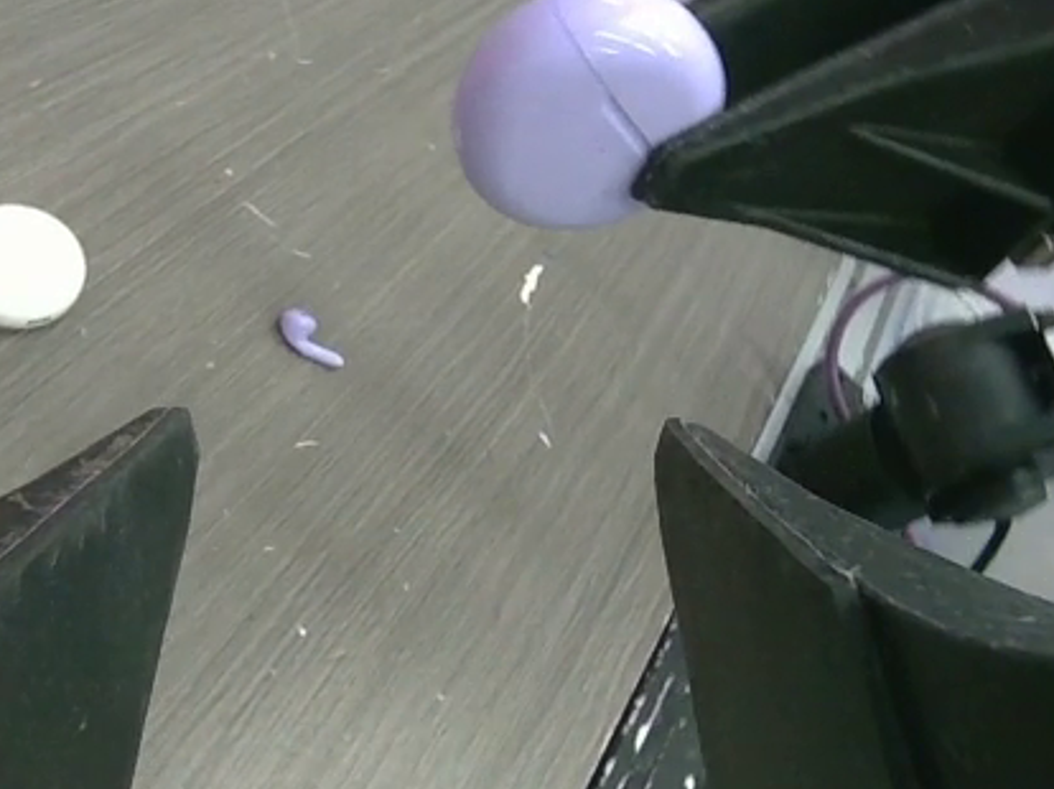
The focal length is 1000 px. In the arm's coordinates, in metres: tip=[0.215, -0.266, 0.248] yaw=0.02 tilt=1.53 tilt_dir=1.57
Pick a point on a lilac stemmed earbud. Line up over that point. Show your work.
Lilac stemmed earbud: pixel (296, 327)
Spot straight below the gripper: (85, 761)
Error right in the picture ≈ 0.050 m
Error up in the picture ≈ 0.179 m
Picture right, in the arm's axes = (cos(yaw), sin(yaw)) = (cos(0.02), sin(0.02)) = (1.000, 0.020)
Picture up, in the arm's axes = (-sin(yaw), cos(yaw)) = (-0.020, 1.000)
Move = error right · picture right + error up · picture up = 0.050 · (1.000, 0.020) + 0.179 · (-0.020, 1.000) = (0.046, 0.180) m
New position = tip + move = (0.215, -0.266) + (0.046, 0.180) = (0.261, -0.086) m
Distance to move = √(0.046² + 0.180²) = 0.186 m
Already lined up (within 0.02 m)? 0.186 ≥ 0.02, so no
